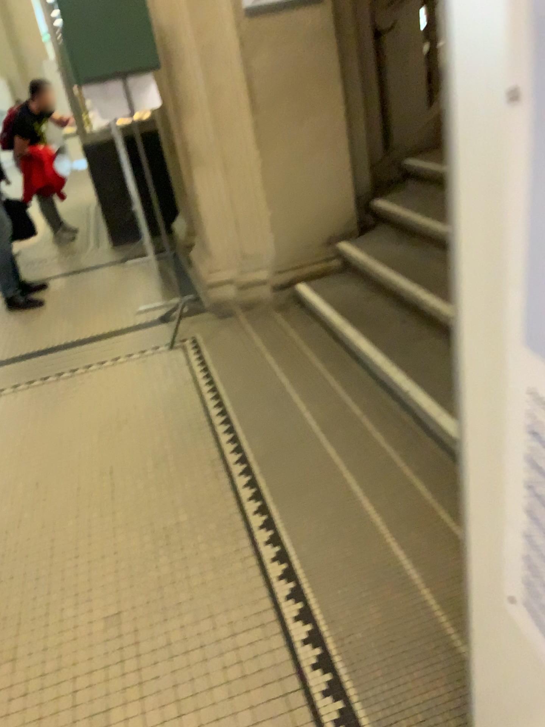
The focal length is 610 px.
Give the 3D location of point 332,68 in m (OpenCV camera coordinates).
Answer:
(0.32, -1.59, 3.31)

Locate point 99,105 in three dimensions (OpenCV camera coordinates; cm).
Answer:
(-90, -132, 314)

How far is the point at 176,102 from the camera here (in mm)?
3535

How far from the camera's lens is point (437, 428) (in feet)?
7.17

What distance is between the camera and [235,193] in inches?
143

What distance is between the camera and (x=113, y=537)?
7.04 feet

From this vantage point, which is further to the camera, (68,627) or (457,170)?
(68,627)

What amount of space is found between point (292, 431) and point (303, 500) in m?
0.43

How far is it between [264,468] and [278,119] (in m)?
2.01

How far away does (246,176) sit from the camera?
3.57 metres

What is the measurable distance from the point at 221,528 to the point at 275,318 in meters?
1.76

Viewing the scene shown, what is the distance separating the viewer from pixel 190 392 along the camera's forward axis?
9.84 ft

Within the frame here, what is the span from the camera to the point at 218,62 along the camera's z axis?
332cm

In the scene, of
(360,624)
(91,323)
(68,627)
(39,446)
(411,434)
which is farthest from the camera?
(91,323)

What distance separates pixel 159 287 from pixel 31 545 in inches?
93.7

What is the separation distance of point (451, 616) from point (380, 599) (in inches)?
7.7

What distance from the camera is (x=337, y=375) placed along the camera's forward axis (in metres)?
2.88

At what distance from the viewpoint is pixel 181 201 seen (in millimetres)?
3852

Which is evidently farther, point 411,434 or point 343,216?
point 343,216

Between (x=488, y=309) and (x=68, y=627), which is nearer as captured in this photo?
(x=488, y=309)

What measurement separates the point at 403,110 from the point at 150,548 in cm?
318

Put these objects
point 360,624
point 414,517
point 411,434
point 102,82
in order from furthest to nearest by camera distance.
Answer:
point 102,82, point 411,434, point 414,517, point 360,624

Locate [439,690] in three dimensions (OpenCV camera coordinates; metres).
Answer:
(0.39, 0.78, 1.45)
